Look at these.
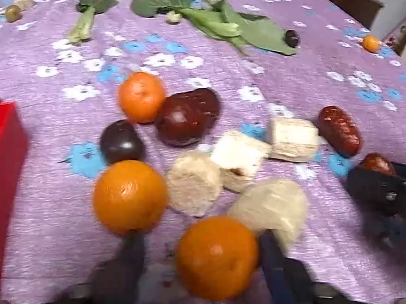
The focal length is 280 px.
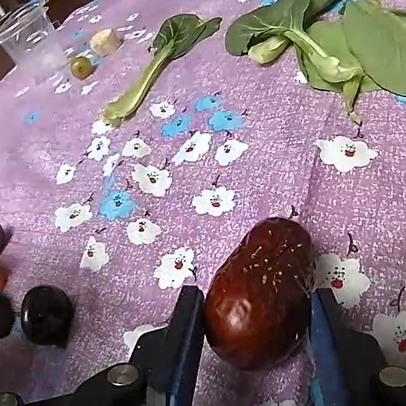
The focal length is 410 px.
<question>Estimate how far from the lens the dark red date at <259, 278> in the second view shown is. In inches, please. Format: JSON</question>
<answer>{"estimate_in": 4.4}</answer>
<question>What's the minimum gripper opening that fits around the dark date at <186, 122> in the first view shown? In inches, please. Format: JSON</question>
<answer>{"estimate_in": 1.2}</answer>
